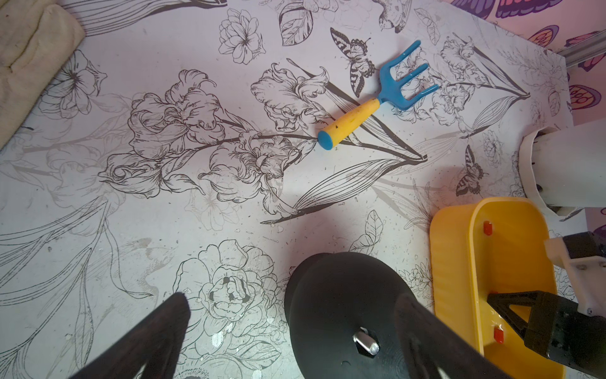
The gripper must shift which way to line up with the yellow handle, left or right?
right
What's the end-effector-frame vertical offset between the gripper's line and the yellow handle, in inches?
1.1 up
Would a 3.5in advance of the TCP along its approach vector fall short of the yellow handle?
yes
